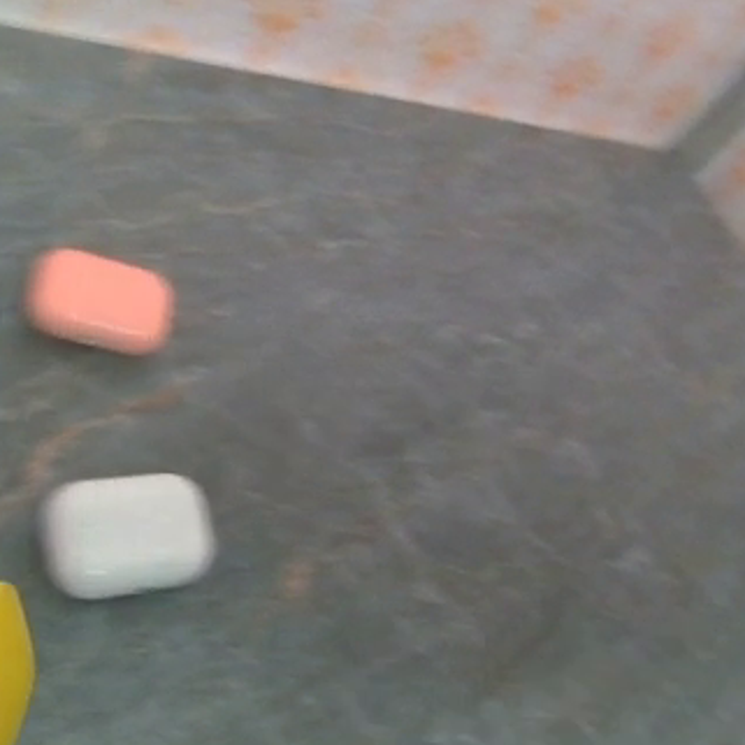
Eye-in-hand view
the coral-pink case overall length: 6.3 cm
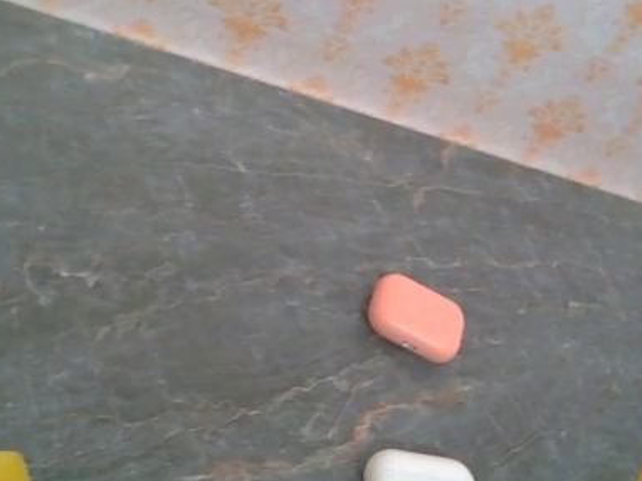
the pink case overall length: 6.0 cm
